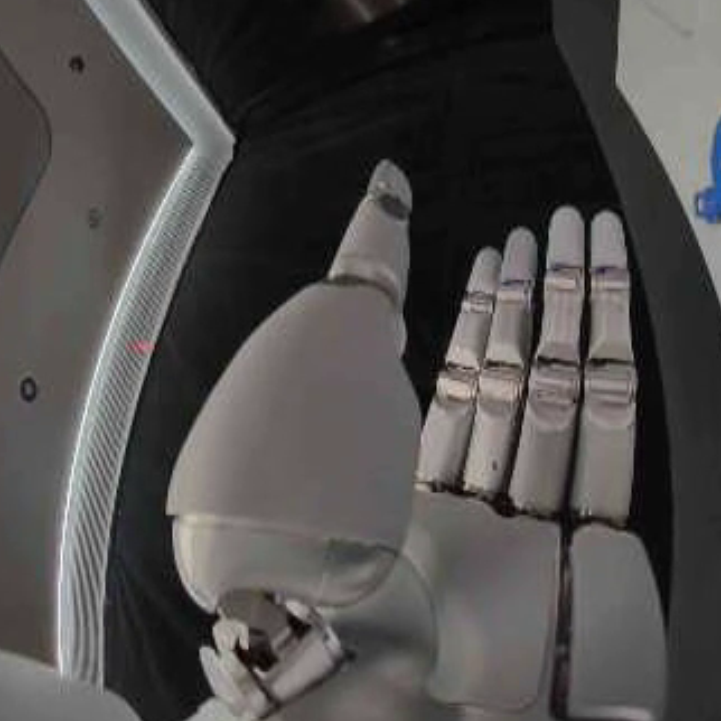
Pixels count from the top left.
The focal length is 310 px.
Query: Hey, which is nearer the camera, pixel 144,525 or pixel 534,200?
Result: pixel 534,200
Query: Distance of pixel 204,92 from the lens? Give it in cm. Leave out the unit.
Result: 157.0
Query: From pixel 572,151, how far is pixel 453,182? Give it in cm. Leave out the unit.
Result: 32.8
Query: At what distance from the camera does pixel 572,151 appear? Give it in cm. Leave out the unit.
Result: 56.0
